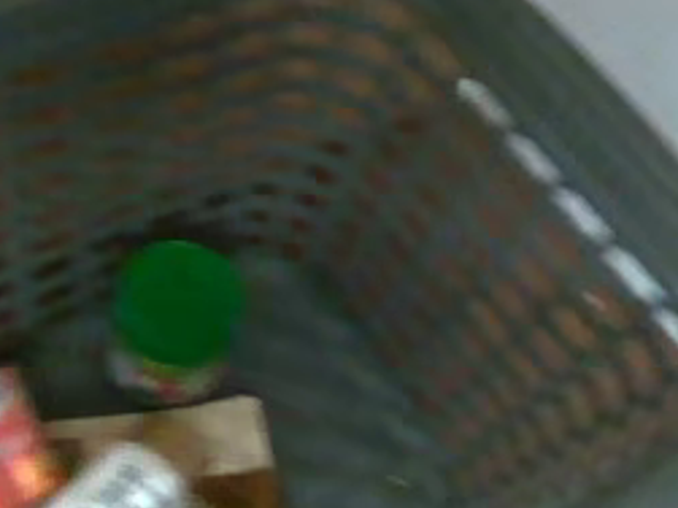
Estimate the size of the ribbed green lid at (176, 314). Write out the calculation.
True size ≈ 6.6 cm
Edge pixels: (164, 362), (194, 244)
Apparent size = √((194 - 164)² + (362 - 244)²) = 122 px
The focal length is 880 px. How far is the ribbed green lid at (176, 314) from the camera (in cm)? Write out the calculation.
Distance from the camera = focal length × true size / apparent size = 880 × 6.6 / 122 = 47.6 cm
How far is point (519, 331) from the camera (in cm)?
44.8
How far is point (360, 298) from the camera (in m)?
0.55
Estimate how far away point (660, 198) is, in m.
0.36
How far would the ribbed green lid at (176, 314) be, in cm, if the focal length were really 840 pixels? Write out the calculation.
Distance from the camera = focal length × true size / apparent size = 840 × 6.6 / 122 = 45.4 cm
